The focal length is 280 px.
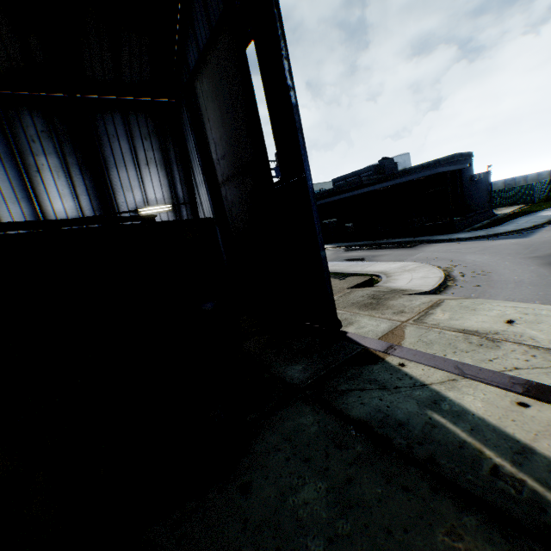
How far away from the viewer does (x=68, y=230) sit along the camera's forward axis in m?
3.24

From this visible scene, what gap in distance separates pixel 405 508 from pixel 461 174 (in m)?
30.1

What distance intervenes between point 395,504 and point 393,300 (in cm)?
808

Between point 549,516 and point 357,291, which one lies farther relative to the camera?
point 357,291

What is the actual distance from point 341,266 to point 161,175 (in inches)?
555

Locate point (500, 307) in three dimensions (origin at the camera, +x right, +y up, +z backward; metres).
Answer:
(6.77, -0.97, -8.28)

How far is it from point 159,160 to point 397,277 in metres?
14.2

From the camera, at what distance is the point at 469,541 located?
3096mm

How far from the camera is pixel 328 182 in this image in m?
54.3

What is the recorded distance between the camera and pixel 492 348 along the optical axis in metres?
6.45

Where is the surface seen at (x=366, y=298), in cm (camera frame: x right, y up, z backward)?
(386, -97, -1171)

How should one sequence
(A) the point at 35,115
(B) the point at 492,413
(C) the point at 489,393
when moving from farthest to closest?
(A) the point at 35,115
(C) the point at 489,393
(B) the point at 492,413

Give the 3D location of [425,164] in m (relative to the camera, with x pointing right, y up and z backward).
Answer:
(15.77, 11.61, -28.92)

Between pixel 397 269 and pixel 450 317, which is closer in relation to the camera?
pixel 450 317

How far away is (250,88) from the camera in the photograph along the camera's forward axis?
28.7ft

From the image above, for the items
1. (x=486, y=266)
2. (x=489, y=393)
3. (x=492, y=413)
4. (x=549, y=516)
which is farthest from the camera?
(x=486, y=266)

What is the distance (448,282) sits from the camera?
1337 cm

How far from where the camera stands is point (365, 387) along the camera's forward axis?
6.05 metres

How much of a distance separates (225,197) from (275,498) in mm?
10922

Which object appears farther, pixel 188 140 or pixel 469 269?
pixel 469 269

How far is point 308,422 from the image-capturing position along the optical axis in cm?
542

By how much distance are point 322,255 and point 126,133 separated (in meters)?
11.5

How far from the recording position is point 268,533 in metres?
3.63
